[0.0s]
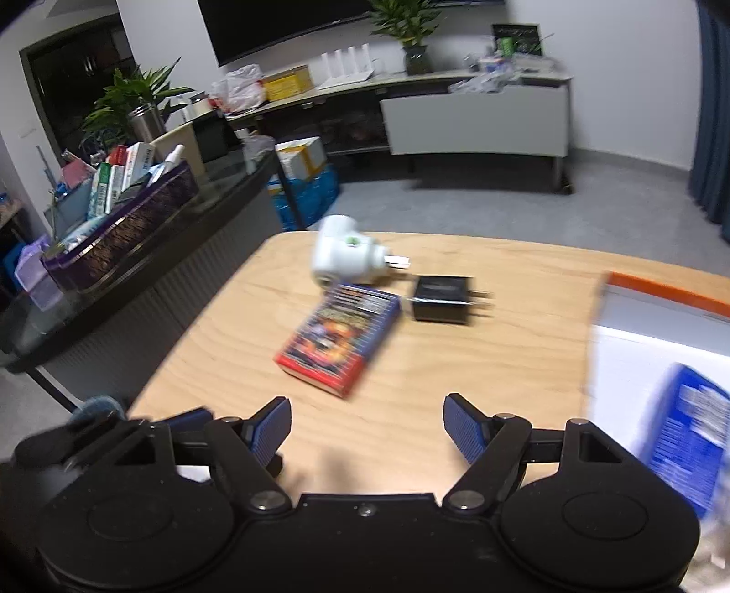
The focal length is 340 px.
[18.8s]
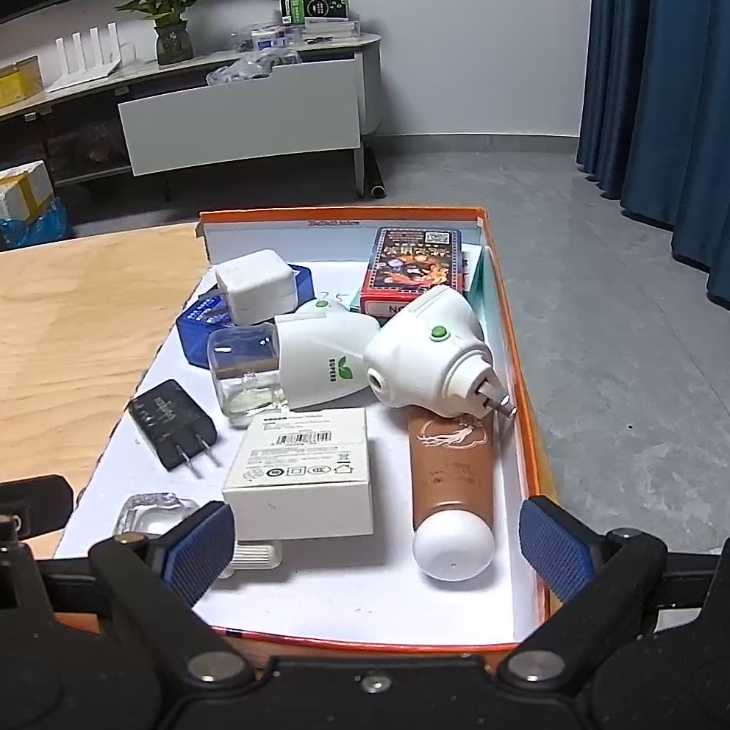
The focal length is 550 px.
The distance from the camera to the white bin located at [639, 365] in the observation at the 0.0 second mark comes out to 7.1 in.
